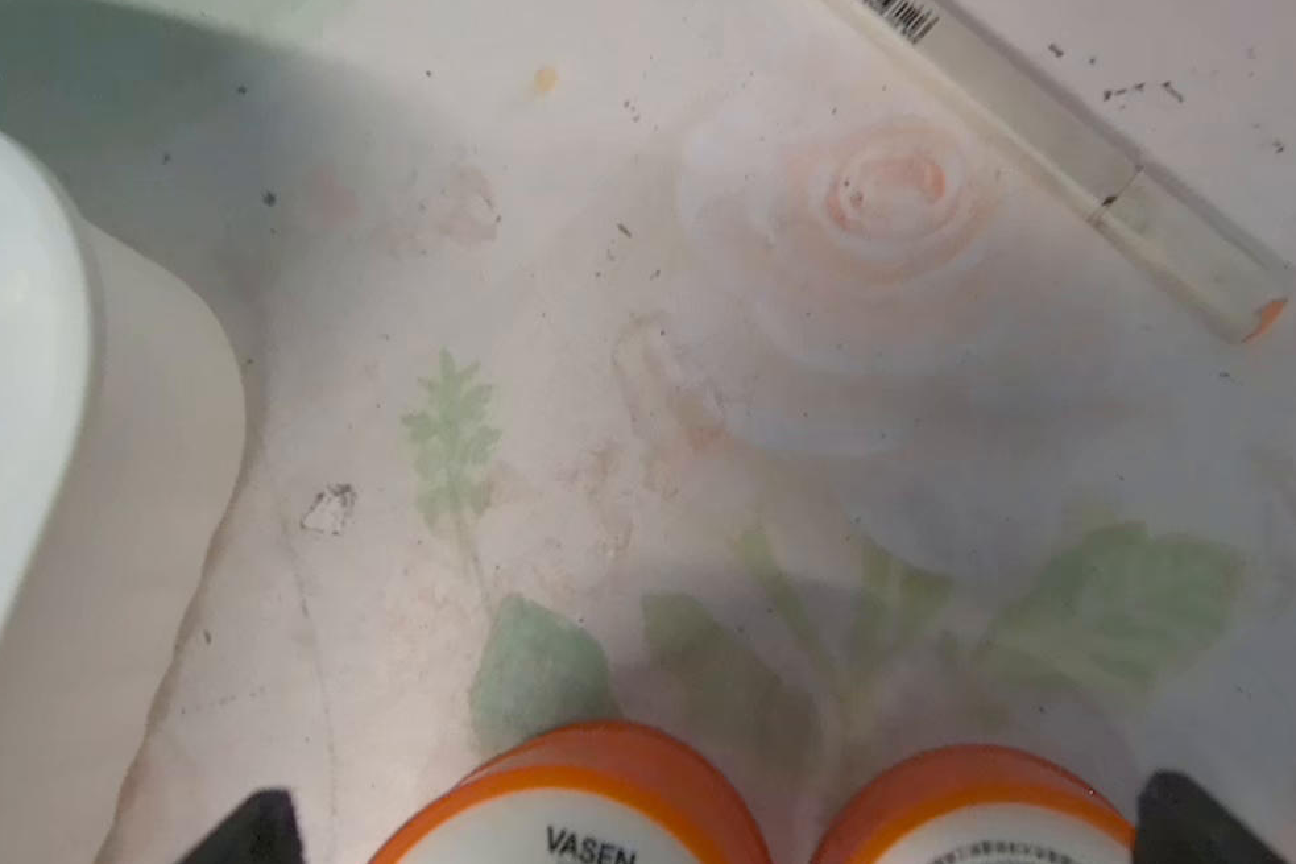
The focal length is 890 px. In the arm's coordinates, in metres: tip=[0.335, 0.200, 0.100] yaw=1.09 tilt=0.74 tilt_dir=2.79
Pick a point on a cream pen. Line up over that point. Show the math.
Cream pen: at (1031, 122)
Where the gripper would land: (750, 702)
Gap right in the image ≈ 0.063 m
Gap up in the image ≈ 0.114 m
Image right, in the arm's axes = (cos(yaw), sin(yaw)) = (cos(1.09), sin(1.09)) = (0.462, 0.887)
Image up, in the arm's axes = (-sin(yaw), cos(yaw)) = (-0.887, 0.462)
Move = gap right × image right + gap up × image up = 0.063 × (0.462, 0.887) + 0.114 × (-0.887, 0.462) = (-0.072, 0.109) m
New position = tip + move = (0.335, 0.200) + (-0.072, 0.109) = (0.263, 0.309) m
Length of the move = √((-0.072)² + 0.109²) = 0.131 m
Lined up already (within 0.02 m)? 0.131 ≥ 0.02, so no
